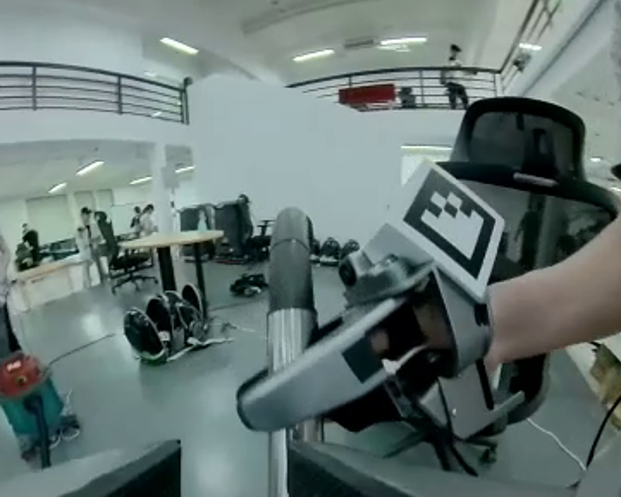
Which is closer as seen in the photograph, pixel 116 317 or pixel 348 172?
pixel 116 317

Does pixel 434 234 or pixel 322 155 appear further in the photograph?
pixel 322 155

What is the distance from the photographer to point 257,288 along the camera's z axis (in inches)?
110.38

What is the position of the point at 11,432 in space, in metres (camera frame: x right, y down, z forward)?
(-1.583, 0.921, 0.554)

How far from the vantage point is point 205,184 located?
5048mm

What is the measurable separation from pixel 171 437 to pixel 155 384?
1.560ft

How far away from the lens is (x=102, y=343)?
1.61 metres

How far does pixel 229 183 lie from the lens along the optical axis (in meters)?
4.89

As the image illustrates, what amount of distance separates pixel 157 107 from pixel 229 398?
18.434 feet

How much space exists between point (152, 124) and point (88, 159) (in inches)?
59.45

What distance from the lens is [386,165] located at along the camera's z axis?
163.44 inches

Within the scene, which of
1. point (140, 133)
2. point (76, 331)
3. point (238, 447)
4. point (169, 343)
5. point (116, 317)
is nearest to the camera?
point (238, 447)

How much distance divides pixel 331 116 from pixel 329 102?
0.23 meters

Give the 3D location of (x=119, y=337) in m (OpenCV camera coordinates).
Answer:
(-1.624, 0.716, 1.736)

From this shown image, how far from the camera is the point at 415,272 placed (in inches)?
5.52

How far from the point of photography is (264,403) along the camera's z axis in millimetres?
115

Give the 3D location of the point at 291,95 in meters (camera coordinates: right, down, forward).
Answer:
(-0.207, -2.600, 4.356)

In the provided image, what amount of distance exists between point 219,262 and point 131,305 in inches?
82.42

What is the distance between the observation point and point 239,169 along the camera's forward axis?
4.79m

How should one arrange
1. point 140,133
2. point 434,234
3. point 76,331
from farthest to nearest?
point 140,133, point 76,331, point 434,234

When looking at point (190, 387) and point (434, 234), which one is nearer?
point (434, 234)

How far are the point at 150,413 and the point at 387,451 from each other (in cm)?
120.2

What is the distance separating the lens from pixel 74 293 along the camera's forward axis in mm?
2927
